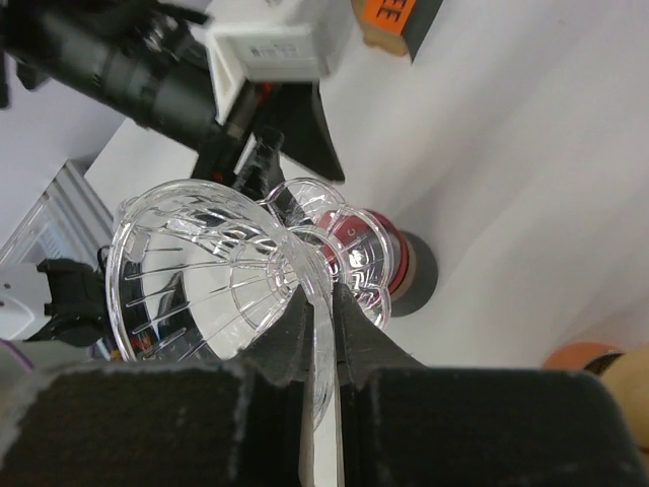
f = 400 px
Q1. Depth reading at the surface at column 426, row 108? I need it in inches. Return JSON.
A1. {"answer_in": 17.1}

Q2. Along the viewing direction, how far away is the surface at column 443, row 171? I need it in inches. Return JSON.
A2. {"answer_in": 16.3}

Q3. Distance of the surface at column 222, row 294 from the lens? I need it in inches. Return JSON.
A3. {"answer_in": 7.2}

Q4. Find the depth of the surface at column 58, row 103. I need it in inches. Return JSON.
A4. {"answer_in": 23.4}

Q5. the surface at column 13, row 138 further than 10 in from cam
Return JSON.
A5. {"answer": true}

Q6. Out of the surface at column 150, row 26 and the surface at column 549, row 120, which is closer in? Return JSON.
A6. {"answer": "surface at column 150, row 26"}

